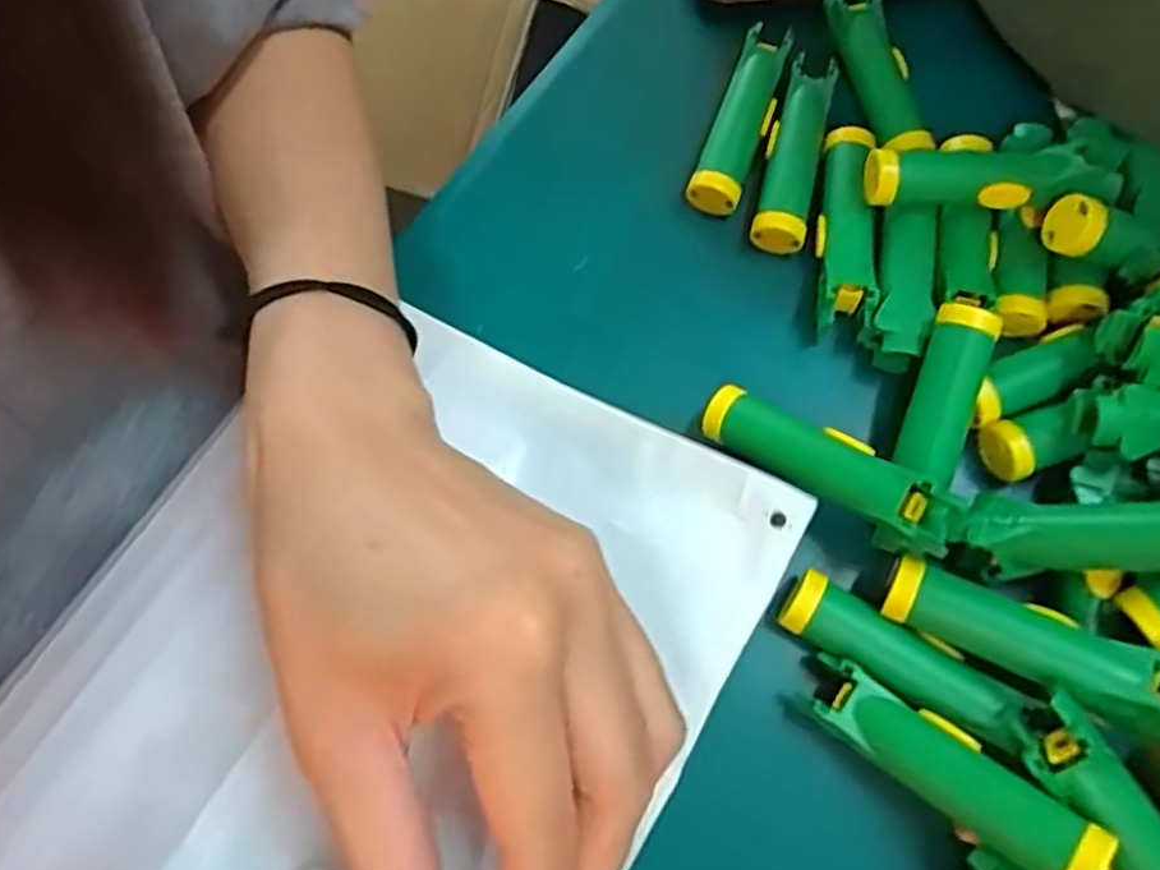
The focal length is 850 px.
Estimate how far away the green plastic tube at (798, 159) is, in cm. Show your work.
Edge pixels: (808, 67), (770, 255)
Actual span ≈ 7.2 cm
Apparent span = √((808 − 770)² + (255 − 67)²) = 192 px
Depth = focal length × actual span ÷ apparent span = 850 × 7.2 ÷ 192 = 31.9 cm
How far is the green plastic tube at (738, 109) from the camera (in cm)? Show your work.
Edge pixels: (785, 34), (711, 217)
Actual span ≈ 7.6 cm
Apparent span = √((785 − 711)² + (217 − 34)²) = 197 px
Depth = focal length × actual span ÷ apparent span = 850 × 7.6 ÷ 197 = 32.8 cm
